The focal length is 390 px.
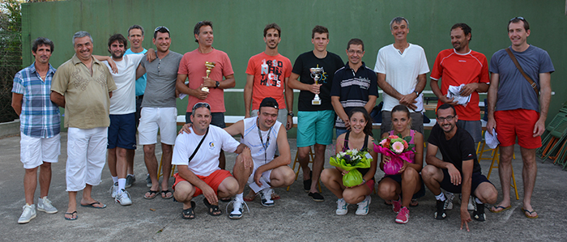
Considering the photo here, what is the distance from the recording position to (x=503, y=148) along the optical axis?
4039 mm

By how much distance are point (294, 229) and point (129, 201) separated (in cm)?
189

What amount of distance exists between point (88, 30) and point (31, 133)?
6.32 m

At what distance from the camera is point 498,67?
4086 mm

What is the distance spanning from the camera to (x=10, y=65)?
956cm

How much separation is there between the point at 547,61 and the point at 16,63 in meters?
11.0

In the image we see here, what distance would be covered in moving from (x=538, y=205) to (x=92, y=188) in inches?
199

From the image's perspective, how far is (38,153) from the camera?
3744mm

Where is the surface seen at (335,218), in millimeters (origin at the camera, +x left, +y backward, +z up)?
(-504, -3756, -946)

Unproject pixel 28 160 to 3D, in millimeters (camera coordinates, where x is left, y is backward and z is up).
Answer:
(2412, -3684, -376)

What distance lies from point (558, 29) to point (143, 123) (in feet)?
24.9

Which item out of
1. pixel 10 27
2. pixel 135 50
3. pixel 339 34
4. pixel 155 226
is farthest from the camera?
pixel 10 27

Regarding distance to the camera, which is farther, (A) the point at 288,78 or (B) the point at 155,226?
(A) the point at 288,78

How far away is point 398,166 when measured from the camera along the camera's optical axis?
3691 millimetres

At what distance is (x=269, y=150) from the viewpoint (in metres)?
4.26

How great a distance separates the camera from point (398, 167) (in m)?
3.69

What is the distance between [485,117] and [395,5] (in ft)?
11.1

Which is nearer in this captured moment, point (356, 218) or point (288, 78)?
point (356, 218)

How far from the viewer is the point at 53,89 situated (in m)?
3.69

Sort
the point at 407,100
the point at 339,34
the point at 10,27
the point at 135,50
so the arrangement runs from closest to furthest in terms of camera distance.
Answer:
the point at 407,100 → the point at 135,50 → the point at 339,34 → the point at 10,27

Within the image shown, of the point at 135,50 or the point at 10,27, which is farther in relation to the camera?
the point at 10,27

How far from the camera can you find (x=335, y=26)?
8.08 meters

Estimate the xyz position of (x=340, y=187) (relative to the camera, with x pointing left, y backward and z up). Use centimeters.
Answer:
(-57, -388, -66)
